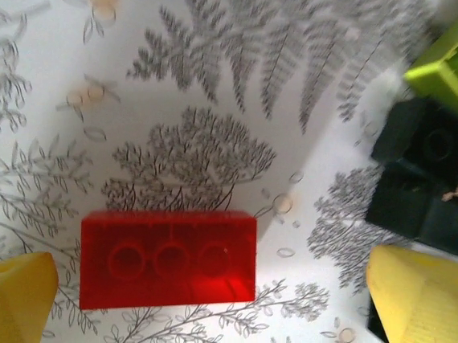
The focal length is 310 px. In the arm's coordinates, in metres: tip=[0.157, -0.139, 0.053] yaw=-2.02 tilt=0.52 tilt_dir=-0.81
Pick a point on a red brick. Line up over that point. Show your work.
Red brick: pixel (167, 259)
Where the gripper would land: (199, 246)
Offset right in the image ≈ -0.012 m
Offset up in the image ≈ -0.005 m
Image right, in the arm's axes = (cos(yaw), sin(yaw)) = (cos(-2.02), sin(-2.02)) = (-0.434, -0.901)
Image up, in the arm's axes = (-sin(yaw), cos(yaw)) = (0.901, -0.434)
Move = offset right · image right + offset up · image up = -0.012 · (-0.434, -0.901) + (-0.005) · (0.901, -0.434) = (0.001, 0.013) m
Target = tip + move = (0.157, -0.139) + (0.001, 0.013) = (0.158, -0.126) m
Distance to move = √(0.001² + 0.013²) = 0.013 m
Lined up already (within 0.02 m)? 0.013 < 0.02, so yes
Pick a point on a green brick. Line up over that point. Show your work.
Green brick: pixel (439, 69)
Where the gripper would land: (199, 246)
Offset right in the image ≈ 0.105 m
Offset up in the image ≈ 0.068 m
Image right, in the arm's axes = (cos(yaw), sin(yaw)) = (cos(-2.02), sin(-2.02)) = (-0.434, -0.901)
Image up, in the arm's axes = (-sin(yaw), cos(yaw)) = (0.901, -0.434)
Move = offset right · image right + offset up · image up = 0.105 · (-0.434, -0.901) + 0.068 · (0.901, -0.434) = (0.016, -0.124) m
Target = tip + move = (0.157, -0.139) + (0.016, -0.124) = (0.173, -0.263) m
Distance to move = √(0.016² + (-0.124)²) = 0.125 m
Lined up already (within 0.02 m)? 0.125 ≥ 0.02, so no
